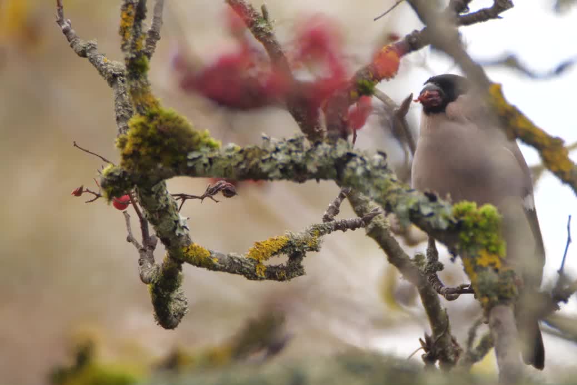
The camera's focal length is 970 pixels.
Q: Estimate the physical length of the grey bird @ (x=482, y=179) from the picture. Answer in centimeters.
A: Along its longest axis, the grey bird @ (x=482, y=179) measures 14.5 cm.
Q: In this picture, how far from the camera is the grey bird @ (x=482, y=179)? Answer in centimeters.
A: Relative to the camera, the grey bird @ (x=482, y=179) sits at a depth of 44.6 cm.
